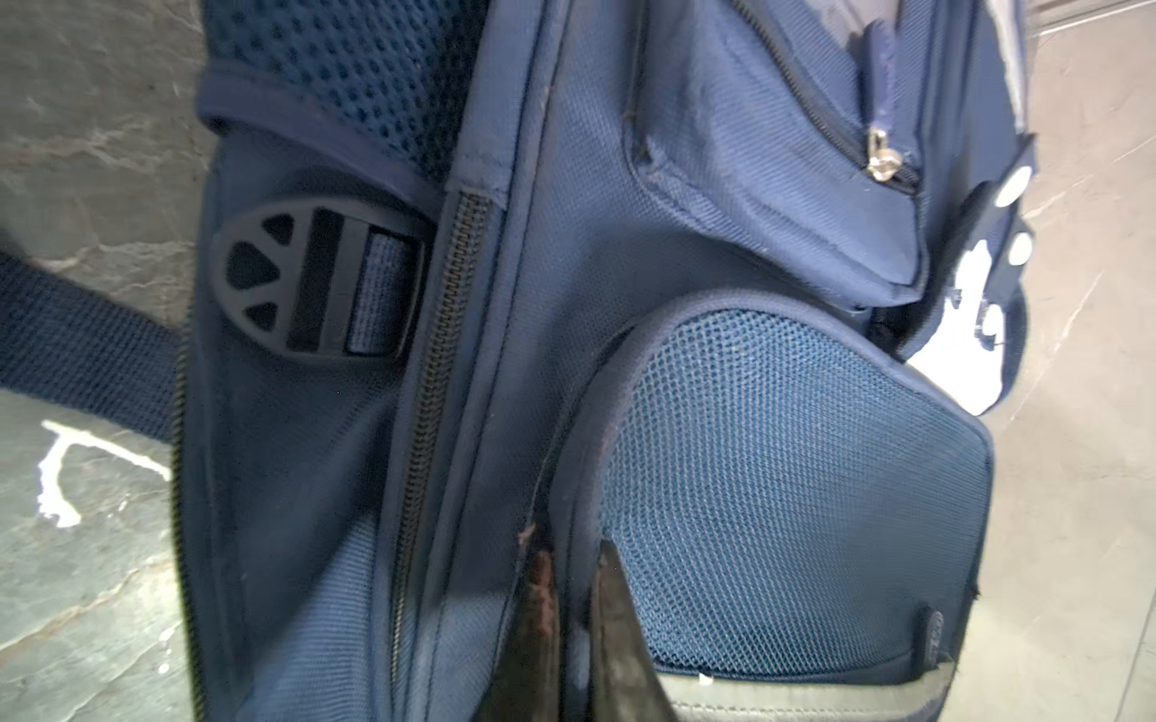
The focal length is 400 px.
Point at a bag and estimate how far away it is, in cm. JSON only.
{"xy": [607, 332], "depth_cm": 9.7}
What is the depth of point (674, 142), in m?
0.092
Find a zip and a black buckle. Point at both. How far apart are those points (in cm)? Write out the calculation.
Zip: at (471, 216), depth ≈ 8.1 cm
Black buckle: at (291, 289), depth ≈ 7.9 cm
Difference in the image plane ≈ 3.7 cm
Depth difference = 8.1 - 7.9 = 0.2 cm
Straight-line distance = sqrt(difference in the image plane^2 + depth difference^2) = sqrt(3.7^2 + 0.2^2) = 3.7 cm
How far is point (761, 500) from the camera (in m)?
0.115
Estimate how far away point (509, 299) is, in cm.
8.6
